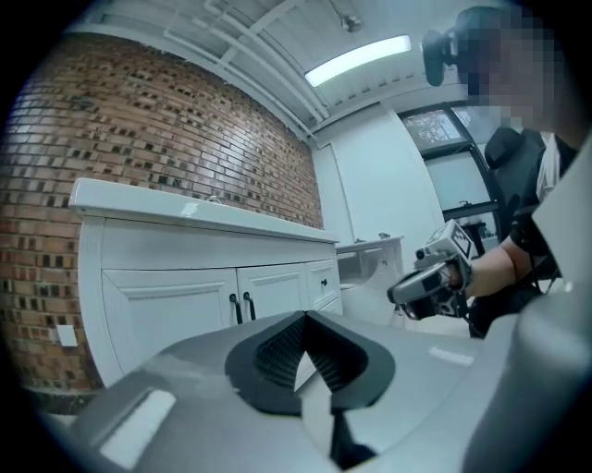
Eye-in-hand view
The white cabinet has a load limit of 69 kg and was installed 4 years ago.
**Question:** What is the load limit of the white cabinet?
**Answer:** 69 kg

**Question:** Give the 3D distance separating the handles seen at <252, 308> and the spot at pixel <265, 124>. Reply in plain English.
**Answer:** Around 1.82m, point to point.

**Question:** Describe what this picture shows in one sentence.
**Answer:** A fisheye view over a gripper shows a white cabinet against a brick wall, with a person on the right holding a handheld device.

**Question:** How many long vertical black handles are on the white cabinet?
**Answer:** There are two long vertical black handles.

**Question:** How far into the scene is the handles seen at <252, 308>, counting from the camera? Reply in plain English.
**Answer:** The handles seen at <252, 308> sits about 0.33m away.

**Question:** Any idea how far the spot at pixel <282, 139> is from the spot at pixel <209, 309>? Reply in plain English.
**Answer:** Just about 1.90m.

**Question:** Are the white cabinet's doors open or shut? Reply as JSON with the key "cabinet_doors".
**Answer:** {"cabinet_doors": "shut"}

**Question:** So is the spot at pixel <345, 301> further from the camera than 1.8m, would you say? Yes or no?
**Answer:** no

